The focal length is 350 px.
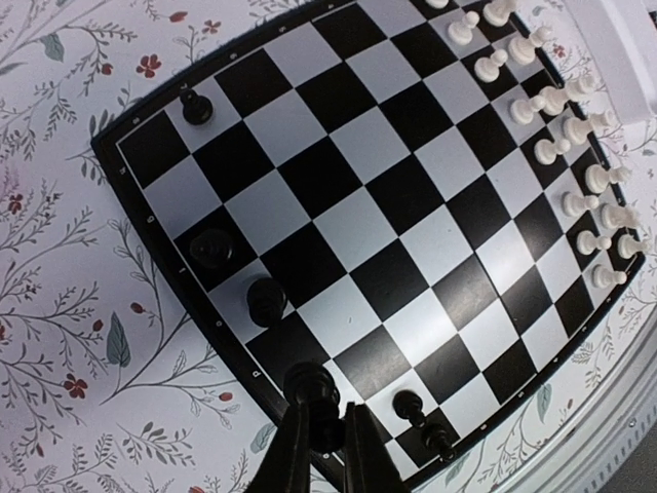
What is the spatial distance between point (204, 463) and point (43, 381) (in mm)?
122

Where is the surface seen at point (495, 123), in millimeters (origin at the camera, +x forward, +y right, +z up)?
(182, 100, 69)

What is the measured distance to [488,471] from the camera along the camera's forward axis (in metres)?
0.199

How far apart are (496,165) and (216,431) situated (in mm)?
226

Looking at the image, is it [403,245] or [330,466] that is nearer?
[330,466]

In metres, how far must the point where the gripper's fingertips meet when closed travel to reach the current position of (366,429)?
0.024

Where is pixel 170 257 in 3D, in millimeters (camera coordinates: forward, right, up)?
(163, -77, -8)

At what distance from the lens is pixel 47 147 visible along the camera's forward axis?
6.73 inches

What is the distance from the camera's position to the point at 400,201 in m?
0.175

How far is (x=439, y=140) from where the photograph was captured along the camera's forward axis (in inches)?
7.00

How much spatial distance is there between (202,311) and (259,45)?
0.473ft

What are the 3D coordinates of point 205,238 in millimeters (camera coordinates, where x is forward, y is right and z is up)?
(157, -56, 1)

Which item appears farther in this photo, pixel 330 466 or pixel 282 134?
pixel 282 134

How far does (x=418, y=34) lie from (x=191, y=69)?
5.19 inches

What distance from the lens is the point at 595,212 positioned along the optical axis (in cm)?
19.0

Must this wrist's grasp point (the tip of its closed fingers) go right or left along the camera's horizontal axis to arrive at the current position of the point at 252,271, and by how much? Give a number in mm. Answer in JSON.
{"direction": "left", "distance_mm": 36}

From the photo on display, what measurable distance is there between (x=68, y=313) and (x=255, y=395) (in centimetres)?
12.7

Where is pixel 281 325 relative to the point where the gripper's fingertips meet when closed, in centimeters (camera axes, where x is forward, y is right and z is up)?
(7.5, -2.2, 1.1)

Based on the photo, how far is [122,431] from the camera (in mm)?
174

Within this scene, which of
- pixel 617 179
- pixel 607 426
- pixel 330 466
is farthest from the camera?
pixel 607 426

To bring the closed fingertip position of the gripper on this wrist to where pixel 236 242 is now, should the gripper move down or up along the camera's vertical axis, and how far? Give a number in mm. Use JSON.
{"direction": "up", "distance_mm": 51}

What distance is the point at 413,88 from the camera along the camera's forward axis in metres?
0.177

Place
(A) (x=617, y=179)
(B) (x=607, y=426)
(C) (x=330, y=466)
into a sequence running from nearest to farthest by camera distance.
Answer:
(C) (x=330, y=466)
(A) (x=617, y=179)
(B) (x=607, y=426)

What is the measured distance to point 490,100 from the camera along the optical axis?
7.15 inches

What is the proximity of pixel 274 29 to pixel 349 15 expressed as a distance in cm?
4.4

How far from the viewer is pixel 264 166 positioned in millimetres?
169
